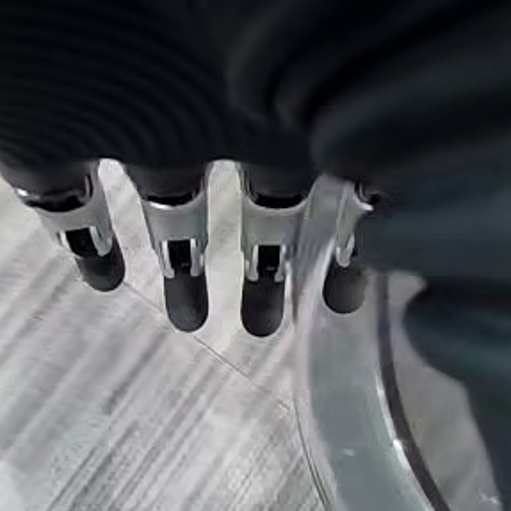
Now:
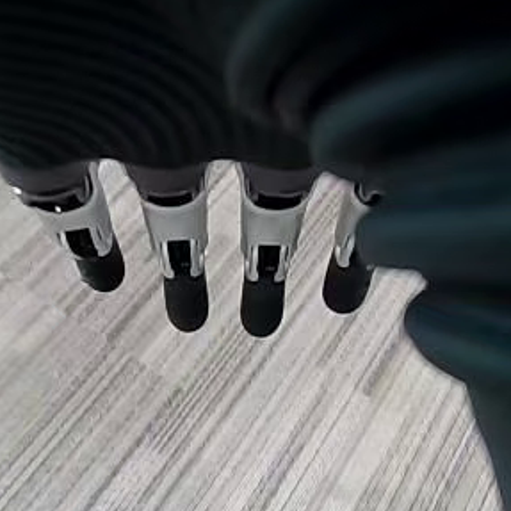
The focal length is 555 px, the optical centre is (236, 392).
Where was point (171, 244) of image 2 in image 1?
on the gripper
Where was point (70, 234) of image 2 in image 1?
on the gripper
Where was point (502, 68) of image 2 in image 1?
on the gripper
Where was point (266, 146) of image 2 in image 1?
on the gripper
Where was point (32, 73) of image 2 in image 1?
on the gripper
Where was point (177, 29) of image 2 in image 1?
on the gripper
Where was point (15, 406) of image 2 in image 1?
out of view
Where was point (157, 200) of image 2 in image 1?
on the gripper
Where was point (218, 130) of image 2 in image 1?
on the gripper
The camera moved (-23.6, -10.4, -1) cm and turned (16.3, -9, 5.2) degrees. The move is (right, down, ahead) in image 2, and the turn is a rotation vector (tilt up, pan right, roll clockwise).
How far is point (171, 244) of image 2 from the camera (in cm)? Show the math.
Same point in image 1: it moves with the camera, so can't triangulate
Depth by eye ~ 14.0 cm
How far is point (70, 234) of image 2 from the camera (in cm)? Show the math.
Same point in image 1: it moves with the camera, so can't triangulate
Depth by eye ~ 13.2 cm
